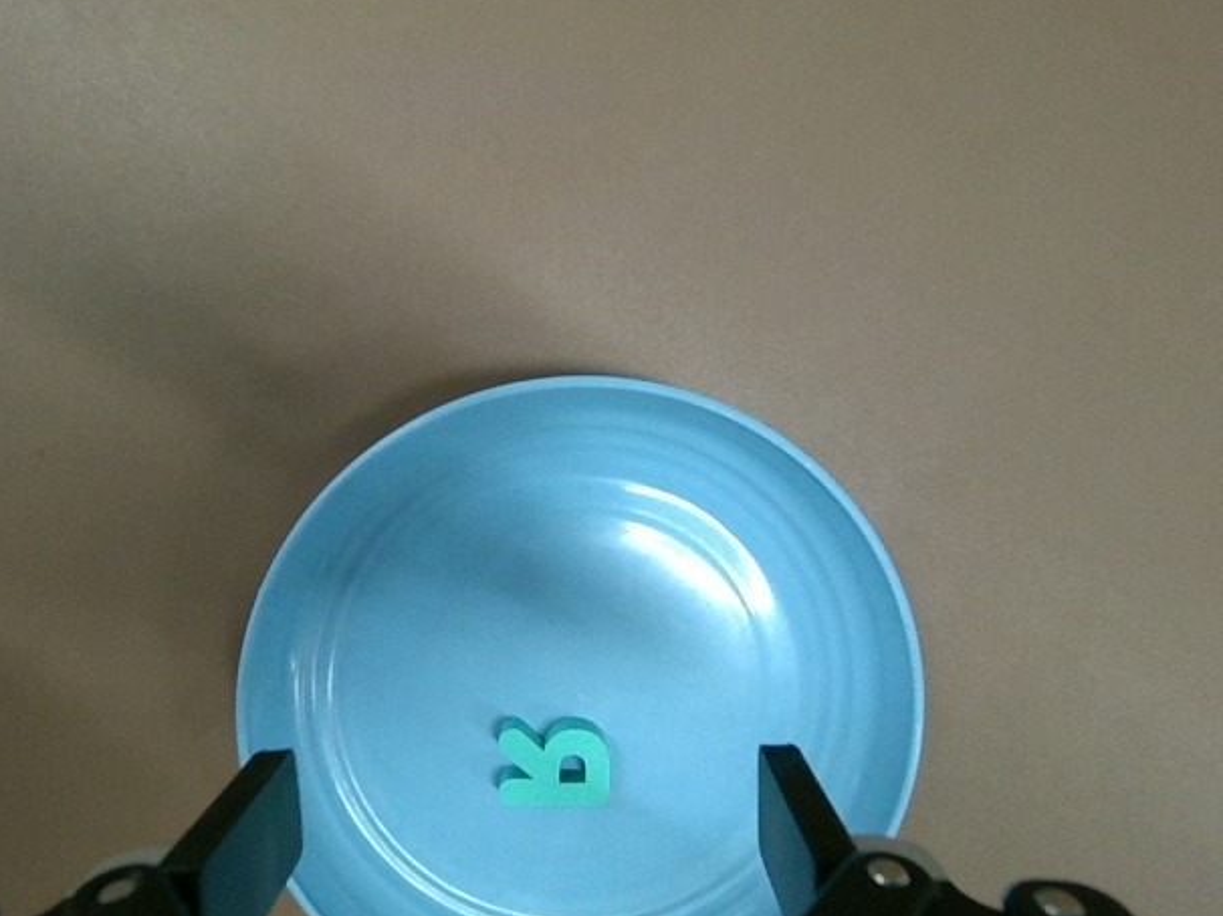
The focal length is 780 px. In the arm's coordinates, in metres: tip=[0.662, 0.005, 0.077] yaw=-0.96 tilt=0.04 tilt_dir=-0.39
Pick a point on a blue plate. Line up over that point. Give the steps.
Blue plate: pixel (600, 531)
Going straight down, the gripper lands at: (536, 644)
Gap right in the image ~ 0.020 m
Gap up in the image ~ 0.035 m
Image right, in the arm's axes = (cos(yaw), sin(yaw)) = (cos(-0.96), sin(-0.96)) = (0.574, -0.819)
Image up, in the arm's axes = (-sin(yaw), cos(yaw)) = (0.819, 0.574)
Move = gap right * image right + gap up * image up = 0.020 * (0.574, -0.819) + 0.035 * (0.819, 0.574) = (0.040, 0.004) m
New position = tip + move = (0.662, 0.005) + (0.040, 0.004) = (0.702, 0.009) m
Length of the move = sqrt(0.040**2 + 0.004**2) = 0.040 m
Lined up to begin with (within 0.02 m)? 0.040 >= 0.02, so no
